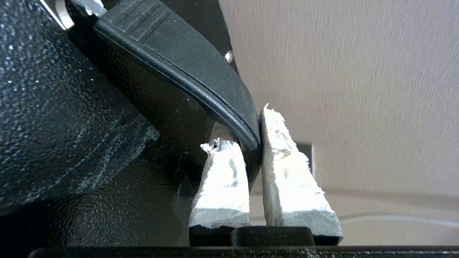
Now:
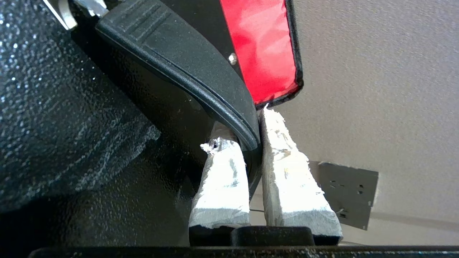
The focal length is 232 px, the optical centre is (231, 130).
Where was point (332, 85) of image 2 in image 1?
[257, 55]
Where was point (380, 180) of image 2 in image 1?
[314, 153]
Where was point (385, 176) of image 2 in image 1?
[318, 149]
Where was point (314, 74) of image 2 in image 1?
[238, 43]
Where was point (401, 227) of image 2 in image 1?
[340, 199]
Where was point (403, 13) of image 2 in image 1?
out of view
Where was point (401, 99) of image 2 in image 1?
[320, 67]
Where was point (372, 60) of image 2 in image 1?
[288, 26]
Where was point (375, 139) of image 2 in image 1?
[304, 111]
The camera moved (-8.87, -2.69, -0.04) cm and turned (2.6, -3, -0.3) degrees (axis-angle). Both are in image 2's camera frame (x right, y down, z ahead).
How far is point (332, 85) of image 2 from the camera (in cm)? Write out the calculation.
In image 1: (257, 55)
Lens distortion: small
With the camera's turn undone = (257, 55) rotated by (-2.6, 3, 0.3) degrees = (269, 66)
Parallax in x = 269 − 332 = -63 px
Pixels from centre = 269 − 231 = 38 px
Depth = (focal length × move right − pixels from centre × move ahead) ÷ parallax = (232 × (-8.87) − 38 × (-0.04)) ÷ (-63) = (-2057.84 − (-1.52)) ÷ (-63) = -2056.32 ÷ (-63) = 32.6 cm
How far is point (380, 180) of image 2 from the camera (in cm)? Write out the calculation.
In image 1: (314, 153)
Lens distortion: small
With the camera's turn undone = (314, 153) rotated by (-2.6, 3, 0.3) degrees = (328, 165)
Parallax in x = 328 − 380 = -52 px
Pixels from centre = 328 − 231 = 97 px
Depth = (focal length × move right − pixels from centre × move ahead) ÷ parallax = (232 × (-8.87) − 97 × (-0.04)) ÷ (-52) = (-2057.84 − (-3.88)) ÷ (-52) = -2053.96 ÷ (-52) = 39.5 cm
